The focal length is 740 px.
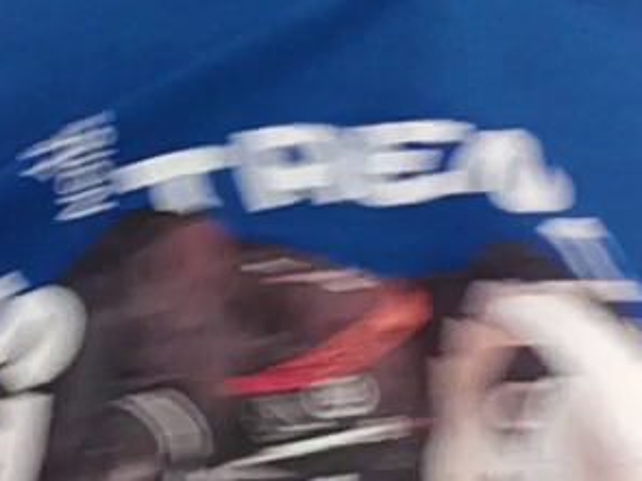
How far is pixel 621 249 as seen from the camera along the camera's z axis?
21.2cm

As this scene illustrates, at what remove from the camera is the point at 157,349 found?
17.4cm

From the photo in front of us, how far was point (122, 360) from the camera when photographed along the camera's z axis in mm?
171

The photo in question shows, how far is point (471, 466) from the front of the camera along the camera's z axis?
0.563 ft

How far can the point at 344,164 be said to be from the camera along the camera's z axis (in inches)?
8.35

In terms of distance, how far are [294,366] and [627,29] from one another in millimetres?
193

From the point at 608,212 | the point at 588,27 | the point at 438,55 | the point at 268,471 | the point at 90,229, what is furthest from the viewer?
the point at 588,27

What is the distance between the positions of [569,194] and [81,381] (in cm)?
15.0

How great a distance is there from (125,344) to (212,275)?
29mm

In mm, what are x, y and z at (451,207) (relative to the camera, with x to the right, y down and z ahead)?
(37, -9, 211)

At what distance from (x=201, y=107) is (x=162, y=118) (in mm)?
12

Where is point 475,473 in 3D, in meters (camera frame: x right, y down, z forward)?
(0.037, 0.056, 0.171)

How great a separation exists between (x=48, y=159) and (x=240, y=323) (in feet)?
0.235

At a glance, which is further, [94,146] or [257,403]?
[94,146]

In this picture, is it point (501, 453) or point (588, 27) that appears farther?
point (588, 27)

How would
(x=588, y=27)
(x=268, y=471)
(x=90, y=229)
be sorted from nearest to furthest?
(x=268, y=471)
(x=90, y=229)
(x=588, y=27)

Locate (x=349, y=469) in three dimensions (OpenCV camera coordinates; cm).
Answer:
(0.7, 5.3, 16.7)

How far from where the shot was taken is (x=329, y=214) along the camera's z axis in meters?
0.203

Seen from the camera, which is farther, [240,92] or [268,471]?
[240,92]

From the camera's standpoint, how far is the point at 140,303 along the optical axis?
0.180 m

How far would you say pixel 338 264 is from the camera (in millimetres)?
195

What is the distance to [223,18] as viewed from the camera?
9.30 inches

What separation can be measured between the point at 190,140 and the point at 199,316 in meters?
0.055
